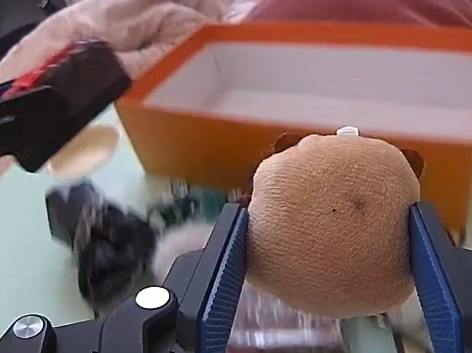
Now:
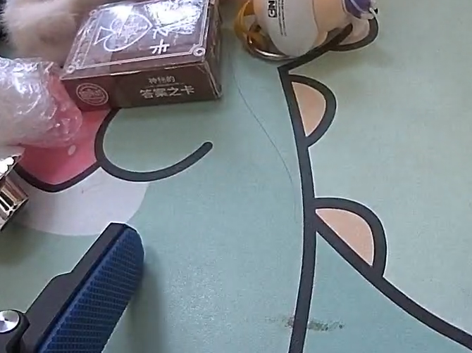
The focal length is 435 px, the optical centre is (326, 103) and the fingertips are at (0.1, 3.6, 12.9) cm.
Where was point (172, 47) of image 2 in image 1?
[314, 333]
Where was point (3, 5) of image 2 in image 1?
[149, 252]
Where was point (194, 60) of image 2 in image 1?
[333, 342]
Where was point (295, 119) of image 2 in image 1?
out of view
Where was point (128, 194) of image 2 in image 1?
out of view
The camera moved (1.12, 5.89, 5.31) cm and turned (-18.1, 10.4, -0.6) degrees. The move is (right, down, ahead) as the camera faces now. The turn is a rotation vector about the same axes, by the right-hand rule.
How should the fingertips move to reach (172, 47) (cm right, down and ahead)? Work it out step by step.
In image 1: (314, 333)
Lens distortion: too large to triangulate
Estimated depth ≈ 13.6 cm
Right of the camera ≈ -5.1 cm
Down from the camera ≈ -1.8 cm
Offset = (right, down, depth) - fingertips = (-5.1, -1.8, 13.6) - (0.1, 3.6, 12.9) = (-5.2, -5.4, 0.7) cm
Between the fingers? no
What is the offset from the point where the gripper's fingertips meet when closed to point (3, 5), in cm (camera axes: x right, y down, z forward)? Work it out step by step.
In image 1: (149, 252)
Lens distortion: too large to triangulate
Estimated depth ≈ 16.1 cm
Right of the camera ≈ -15.4 cm
Down from the camera ≈ -4.7 cm
Offset = (right, down, depth) - fingertips = (-15.4, -4.7, 16.1) - (0.1, 3.6, 12.9) = (-15.5, -8.3, 3.2) cm
Between the fingers? no
